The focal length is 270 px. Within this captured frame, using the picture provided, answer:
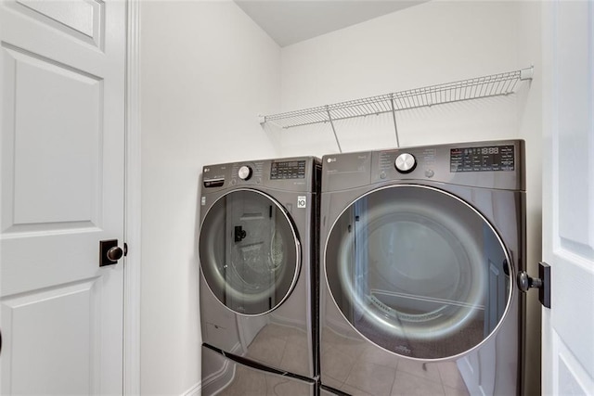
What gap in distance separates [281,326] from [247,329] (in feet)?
0.65

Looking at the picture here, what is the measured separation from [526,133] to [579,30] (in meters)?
1.02

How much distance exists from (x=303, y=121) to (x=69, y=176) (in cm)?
155

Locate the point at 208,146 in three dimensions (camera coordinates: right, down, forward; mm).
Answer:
(-510, -294, 1576)

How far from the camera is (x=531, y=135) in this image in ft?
4.07

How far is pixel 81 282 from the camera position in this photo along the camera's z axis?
1022 mm

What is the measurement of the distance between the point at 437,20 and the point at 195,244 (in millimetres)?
2023

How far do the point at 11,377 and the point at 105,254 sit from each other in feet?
1.40

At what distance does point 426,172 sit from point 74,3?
144 cm

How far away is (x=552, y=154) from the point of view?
64 cm

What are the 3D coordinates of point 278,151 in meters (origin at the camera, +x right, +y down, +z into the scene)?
(-0.15, -0.38, 2.26)

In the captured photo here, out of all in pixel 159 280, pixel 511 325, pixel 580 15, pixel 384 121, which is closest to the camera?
pixel 580 15

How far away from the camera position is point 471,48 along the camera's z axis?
167 cm

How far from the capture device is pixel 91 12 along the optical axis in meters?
1.06

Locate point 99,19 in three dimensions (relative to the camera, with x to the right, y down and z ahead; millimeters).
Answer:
(-782, -707, 1087)

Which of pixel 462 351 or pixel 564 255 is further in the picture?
pixel 462 351

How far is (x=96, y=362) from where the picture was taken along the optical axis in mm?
1069

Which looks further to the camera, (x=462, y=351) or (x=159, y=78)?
(x=159, y=78)

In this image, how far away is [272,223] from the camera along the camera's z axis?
1.30m

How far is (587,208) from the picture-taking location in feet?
1.57

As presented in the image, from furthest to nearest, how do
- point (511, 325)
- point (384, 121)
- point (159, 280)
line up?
point (384, 121) > point (159, 280) > point (511, 325)

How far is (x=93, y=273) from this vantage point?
105cm

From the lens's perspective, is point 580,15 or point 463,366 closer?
point 580,15
